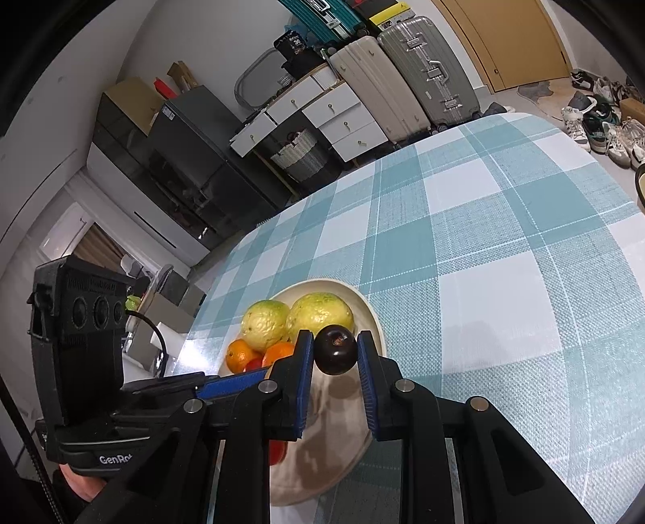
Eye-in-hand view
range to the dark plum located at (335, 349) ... 114 millimeters.
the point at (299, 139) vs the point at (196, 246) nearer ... The point at (299, 139).
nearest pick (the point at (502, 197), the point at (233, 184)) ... The point at (502, 197).
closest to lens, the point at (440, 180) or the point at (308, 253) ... The point at (440, 180).
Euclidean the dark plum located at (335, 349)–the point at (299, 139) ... 1689 millimeters.
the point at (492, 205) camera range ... 176 millimeters.
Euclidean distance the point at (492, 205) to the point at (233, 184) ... 2011 millimeters.
